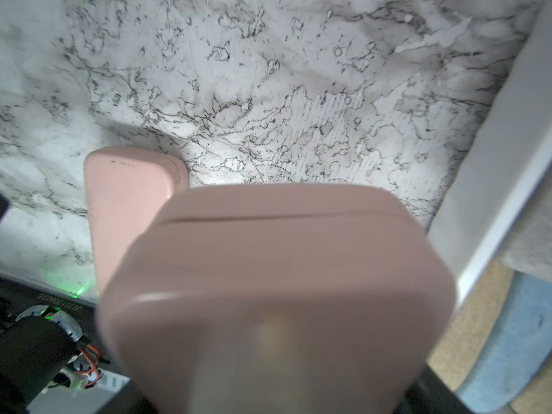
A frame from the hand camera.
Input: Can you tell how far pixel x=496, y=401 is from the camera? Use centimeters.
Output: 20.3 cm
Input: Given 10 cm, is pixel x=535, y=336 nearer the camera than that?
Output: nope
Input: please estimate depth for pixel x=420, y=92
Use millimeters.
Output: 166 mm
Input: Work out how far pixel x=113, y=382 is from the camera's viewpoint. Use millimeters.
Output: 272 mm
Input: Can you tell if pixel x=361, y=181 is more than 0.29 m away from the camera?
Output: nope
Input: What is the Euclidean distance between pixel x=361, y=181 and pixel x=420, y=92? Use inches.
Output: 2.9 in
